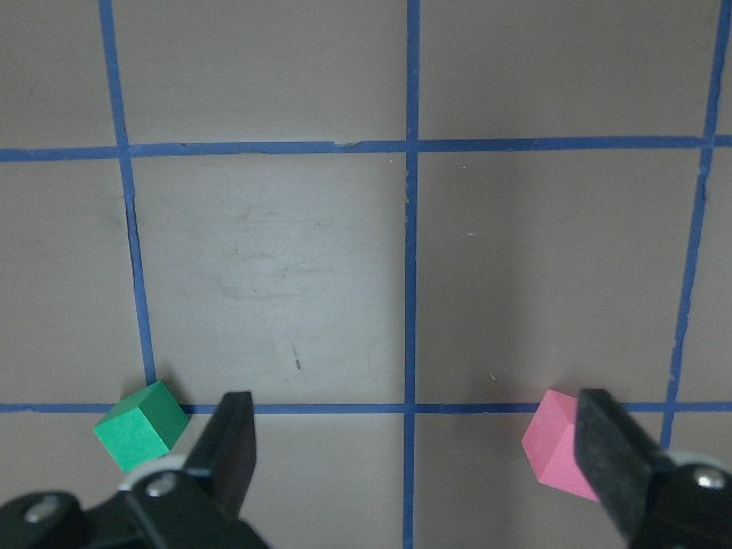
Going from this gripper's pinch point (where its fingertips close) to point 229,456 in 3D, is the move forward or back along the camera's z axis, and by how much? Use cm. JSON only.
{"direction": "back", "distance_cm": 3.8}

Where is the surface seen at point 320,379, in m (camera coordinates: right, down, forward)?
(-0.050, 0.097, 0.488)

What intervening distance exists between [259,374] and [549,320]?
0.868 ft

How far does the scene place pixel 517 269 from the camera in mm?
459

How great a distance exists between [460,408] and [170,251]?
0.29m

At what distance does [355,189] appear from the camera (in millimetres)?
445

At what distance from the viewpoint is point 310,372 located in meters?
0.49

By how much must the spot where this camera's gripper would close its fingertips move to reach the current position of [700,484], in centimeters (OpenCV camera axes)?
(4.7, 0.0, -6.3)

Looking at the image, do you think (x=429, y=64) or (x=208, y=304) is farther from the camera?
(x=208, y=304)

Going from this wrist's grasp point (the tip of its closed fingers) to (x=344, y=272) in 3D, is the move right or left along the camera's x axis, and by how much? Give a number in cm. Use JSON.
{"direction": "left", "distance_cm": 3.8}

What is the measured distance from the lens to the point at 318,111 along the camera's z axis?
431mm

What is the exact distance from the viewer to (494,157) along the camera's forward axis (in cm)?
43.7

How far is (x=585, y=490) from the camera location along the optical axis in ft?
1.43

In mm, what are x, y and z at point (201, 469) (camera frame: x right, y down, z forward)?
(-35, 40, 109)

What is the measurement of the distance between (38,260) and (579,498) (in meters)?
0.54

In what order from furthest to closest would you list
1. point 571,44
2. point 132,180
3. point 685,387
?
point 685,387, point 132,180, point 571,44

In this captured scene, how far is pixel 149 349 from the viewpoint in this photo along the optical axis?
485mm

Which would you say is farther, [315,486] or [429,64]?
[315,486]

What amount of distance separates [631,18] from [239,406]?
1.399ft

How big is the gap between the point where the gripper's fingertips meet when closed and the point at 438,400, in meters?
0.34

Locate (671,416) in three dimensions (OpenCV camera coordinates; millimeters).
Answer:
(273, 133, 491)

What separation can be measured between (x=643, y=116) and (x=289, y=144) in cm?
28.5

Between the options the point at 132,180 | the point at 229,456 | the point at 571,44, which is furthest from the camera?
the point at 132,180

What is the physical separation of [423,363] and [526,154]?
200mm

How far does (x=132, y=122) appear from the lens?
435 mm

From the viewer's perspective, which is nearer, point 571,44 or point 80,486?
point 571,44

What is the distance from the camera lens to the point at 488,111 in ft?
1.40
